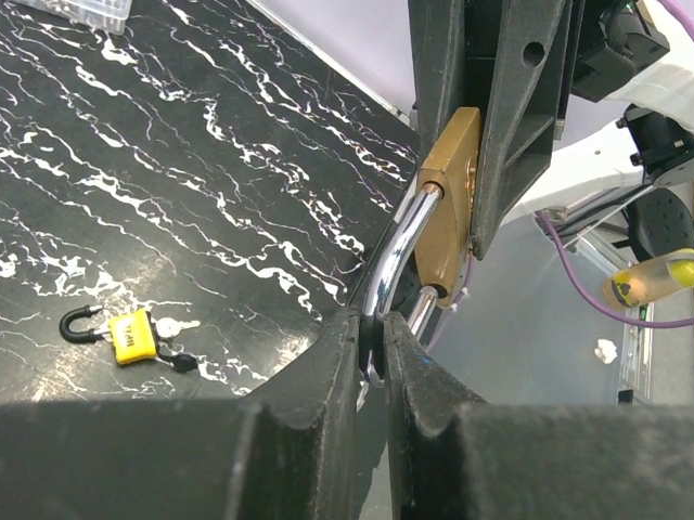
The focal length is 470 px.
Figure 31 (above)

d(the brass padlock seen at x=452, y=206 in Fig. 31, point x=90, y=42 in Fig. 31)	24.1 in
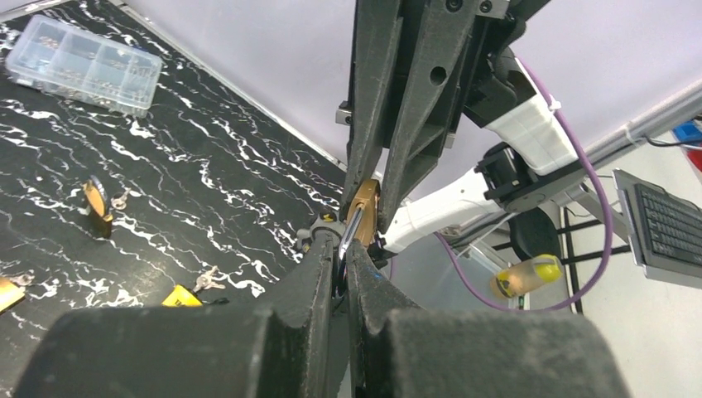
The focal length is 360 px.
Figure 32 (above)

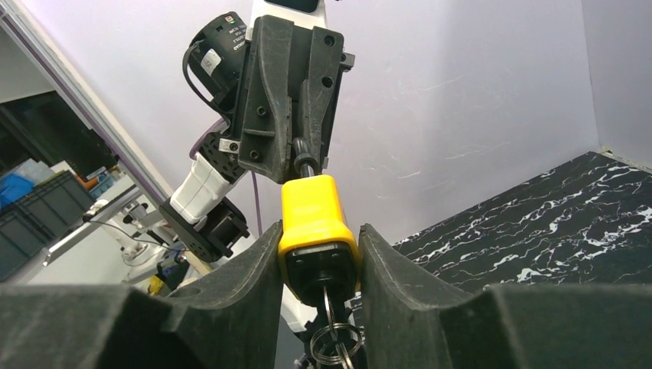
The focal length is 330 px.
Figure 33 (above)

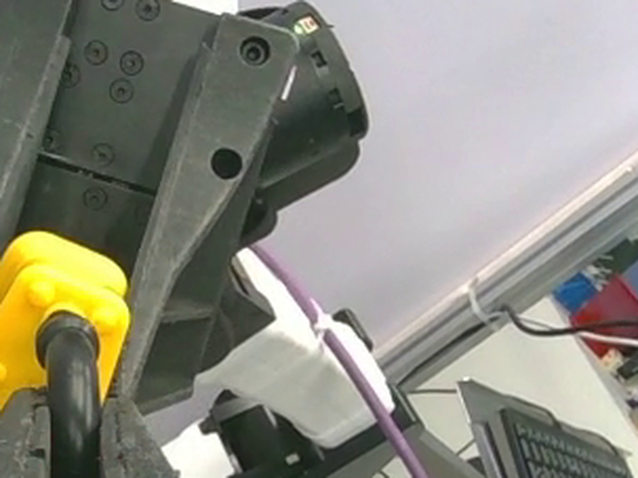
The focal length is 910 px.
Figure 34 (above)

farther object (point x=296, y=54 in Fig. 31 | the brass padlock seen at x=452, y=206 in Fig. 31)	point x=296, y=54 in Fig. 31
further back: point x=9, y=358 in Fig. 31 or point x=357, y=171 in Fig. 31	point x=357, y=171 in Fig. 31
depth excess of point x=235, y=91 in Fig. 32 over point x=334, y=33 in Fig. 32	4.2 in
